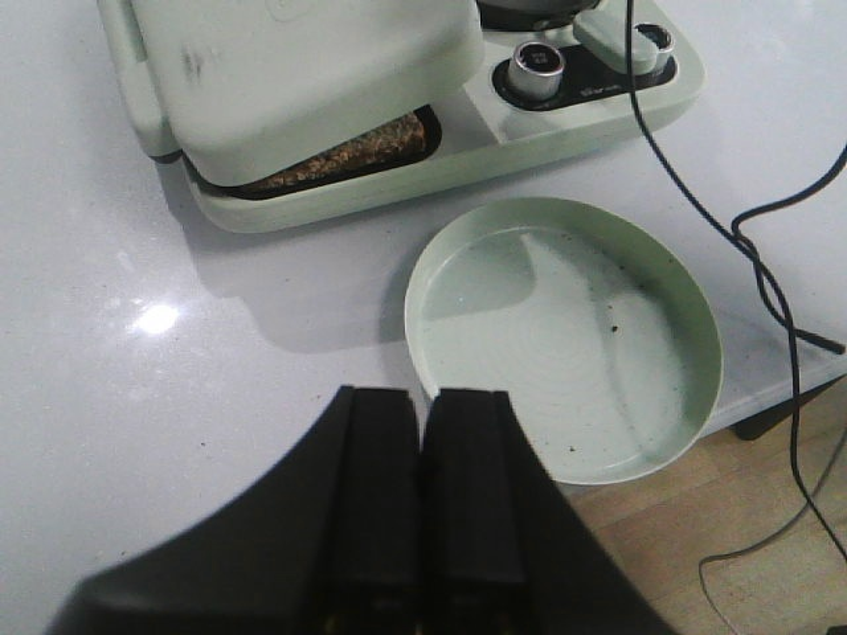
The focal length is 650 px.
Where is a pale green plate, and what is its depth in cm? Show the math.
Pixel: (545, 300)
Edges: (430, 243), (703, 424)
Apparent span = √((703 - 430)² + (424 - 243)²) = 328 px
Physical span ≈ 18.1 cm
Distance = focal length × physical span / apparent span = 650 × 18.1 / 328 = 35.9 cm
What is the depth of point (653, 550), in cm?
108.3
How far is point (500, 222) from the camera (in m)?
0.413
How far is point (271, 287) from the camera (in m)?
0.385
